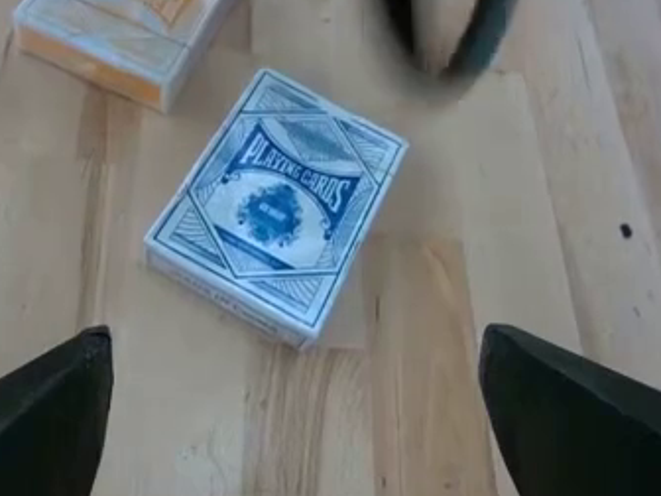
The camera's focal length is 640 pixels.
Input: what's the forward distance to the blue-printed pack from the fingertips along the gripper's axis
Give it in mm.
Output: 112mm
Input: how far left or right do the fingers have to go to be in line with the blue-printed pack
Give it in mm.
Output: 4mm to the left
